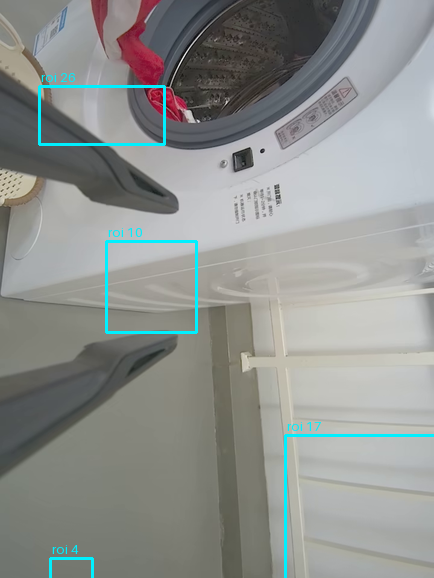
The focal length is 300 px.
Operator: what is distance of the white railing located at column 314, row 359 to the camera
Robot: 46.0 in
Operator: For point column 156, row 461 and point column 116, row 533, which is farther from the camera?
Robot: point column 156, row 461
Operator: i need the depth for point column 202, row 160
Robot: 13.6 in
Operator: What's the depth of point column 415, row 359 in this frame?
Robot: 40.1 in
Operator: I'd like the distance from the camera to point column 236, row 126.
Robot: 12.8 in
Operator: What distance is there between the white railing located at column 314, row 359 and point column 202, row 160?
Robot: 39.3 in
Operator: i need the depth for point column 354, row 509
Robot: 43.6 in
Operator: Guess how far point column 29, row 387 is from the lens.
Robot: 2.4 in
